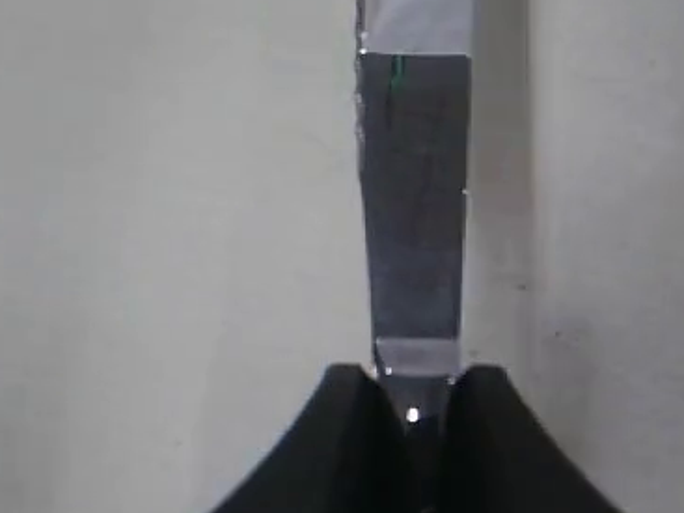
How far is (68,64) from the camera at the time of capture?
0.199 metres

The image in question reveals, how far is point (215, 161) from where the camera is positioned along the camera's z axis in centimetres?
18.8

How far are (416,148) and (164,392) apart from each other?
9.9cm

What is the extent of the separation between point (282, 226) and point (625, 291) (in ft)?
0.219

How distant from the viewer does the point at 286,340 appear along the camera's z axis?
183 mm

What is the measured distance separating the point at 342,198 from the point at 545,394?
53mm

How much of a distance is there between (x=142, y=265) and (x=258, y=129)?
3.7cm

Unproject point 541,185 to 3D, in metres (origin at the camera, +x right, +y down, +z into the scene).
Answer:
(0.037, -0.013, 0.166)

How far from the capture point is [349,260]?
178mm

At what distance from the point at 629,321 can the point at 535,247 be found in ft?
0.069

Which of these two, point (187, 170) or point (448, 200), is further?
point (187, 170)

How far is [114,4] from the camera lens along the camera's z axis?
19.6cm

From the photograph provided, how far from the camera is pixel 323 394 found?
0.111 m

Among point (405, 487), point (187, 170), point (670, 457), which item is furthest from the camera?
point (187, 170)

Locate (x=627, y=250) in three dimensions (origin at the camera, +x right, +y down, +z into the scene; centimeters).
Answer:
(5.1, -0.1, 16.2)

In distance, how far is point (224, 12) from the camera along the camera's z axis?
187mm

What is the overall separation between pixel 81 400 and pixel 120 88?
6.6cm

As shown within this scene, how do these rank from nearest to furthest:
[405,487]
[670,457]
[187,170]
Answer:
1. [405,487]
2. [670,457]
3. [187,170]

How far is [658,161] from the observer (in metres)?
0.160

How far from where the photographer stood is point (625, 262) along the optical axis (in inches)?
6.37

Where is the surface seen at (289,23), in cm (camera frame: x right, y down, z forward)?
(-1.0, -4.7, 18.3)

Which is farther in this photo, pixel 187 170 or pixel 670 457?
pixel 187 170

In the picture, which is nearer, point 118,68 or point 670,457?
point 670,457
